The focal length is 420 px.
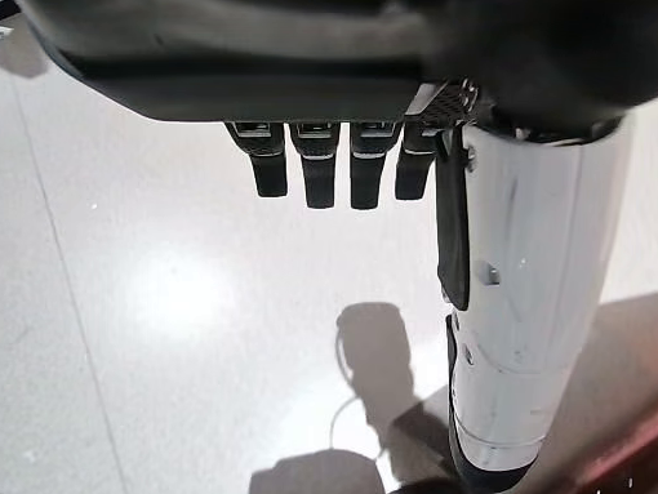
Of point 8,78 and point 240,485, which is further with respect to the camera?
point 8,78

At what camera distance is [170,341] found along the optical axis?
1.793ft

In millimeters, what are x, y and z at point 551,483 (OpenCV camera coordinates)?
(231, 245, 432)

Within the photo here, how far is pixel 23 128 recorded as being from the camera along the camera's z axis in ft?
2.303

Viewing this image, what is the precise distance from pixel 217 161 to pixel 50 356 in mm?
340

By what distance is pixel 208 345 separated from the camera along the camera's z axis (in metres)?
0.540

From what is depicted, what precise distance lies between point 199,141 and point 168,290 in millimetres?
243

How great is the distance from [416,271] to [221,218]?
0.940 feet

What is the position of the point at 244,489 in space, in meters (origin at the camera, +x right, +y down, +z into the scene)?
(-0.093, 0.268, 0.475)

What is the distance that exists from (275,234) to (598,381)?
432 mm

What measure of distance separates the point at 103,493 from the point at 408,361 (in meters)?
0.375

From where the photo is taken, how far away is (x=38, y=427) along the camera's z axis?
522 mm

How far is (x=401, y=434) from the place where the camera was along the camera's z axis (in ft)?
1.561

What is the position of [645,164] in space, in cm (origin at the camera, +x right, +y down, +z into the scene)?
(42.5, -11.1, 54.0)

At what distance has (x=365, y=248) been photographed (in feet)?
1.855

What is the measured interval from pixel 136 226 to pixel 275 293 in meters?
0.235

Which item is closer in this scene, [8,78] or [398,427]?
[398,427]

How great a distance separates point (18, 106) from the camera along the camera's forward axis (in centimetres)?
72.2

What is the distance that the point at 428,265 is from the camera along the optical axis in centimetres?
54.2

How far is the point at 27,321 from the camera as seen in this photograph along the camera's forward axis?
1.883ft

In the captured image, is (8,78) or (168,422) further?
(8,78)
